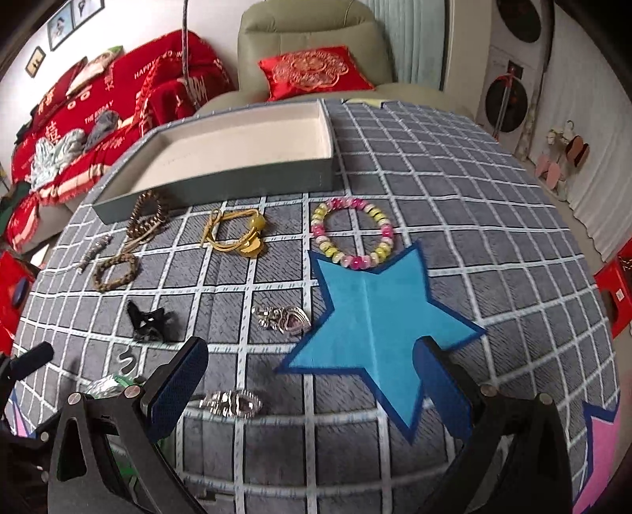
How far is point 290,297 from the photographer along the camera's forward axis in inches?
6.19

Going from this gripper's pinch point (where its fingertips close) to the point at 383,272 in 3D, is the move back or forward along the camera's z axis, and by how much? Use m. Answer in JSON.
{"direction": "forward", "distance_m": 0.034}

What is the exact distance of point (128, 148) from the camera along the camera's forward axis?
0.756m

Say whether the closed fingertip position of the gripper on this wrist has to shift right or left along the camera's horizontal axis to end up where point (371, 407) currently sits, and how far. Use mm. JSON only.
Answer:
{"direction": "right", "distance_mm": 33}

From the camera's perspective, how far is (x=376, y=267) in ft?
0.546

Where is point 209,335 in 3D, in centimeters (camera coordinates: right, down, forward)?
(-6.4, 4.2, 14.4)

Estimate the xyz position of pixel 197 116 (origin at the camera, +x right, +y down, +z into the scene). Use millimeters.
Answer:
(-249, -342, 422)

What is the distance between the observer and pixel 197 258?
18.2 centimetres

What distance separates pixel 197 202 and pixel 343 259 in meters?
0.157

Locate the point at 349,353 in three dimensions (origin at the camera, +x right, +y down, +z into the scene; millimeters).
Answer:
(23, 48, 133)

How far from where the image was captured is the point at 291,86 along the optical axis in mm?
708

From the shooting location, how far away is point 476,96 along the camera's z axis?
801mm

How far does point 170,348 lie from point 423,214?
0.227 m

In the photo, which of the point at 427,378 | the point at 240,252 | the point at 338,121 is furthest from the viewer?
the point at 338,121

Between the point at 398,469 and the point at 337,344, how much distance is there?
3.33 inches

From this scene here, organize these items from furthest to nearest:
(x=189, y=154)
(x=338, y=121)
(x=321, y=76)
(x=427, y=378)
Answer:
(x=321, y=76), (x=338, y=121), (x=189, y=154), (x=427, y=378)

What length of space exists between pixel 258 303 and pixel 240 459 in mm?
100

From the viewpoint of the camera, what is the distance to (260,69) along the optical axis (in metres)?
0.841

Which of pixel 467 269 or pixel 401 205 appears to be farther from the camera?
pixel 401 205

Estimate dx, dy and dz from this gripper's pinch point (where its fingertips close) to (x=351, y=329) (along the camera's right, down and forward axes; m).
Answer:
(0.024, -0.001, 0.013)

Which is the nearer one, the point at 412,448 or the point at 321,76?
the point at 412,448

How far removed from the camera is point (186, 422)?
0.111 meters

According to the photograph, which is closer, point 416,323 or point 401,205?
point 416,323

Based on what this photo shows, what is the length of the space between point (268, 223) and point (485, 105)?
6.128ft

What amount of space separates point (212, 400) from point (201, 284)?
8.3 centimetres

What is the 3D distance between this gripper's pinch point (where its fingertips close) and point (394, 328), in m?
0.052

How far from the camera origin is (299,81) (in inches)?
27.82
